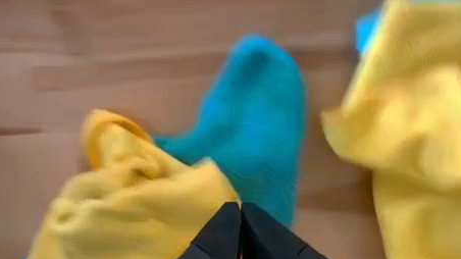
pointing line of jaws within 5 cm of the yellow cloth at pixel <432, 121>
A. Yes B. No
B.
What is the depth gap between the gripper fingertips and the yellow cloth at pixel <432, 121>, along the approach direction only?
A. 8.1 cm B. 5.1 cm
A.
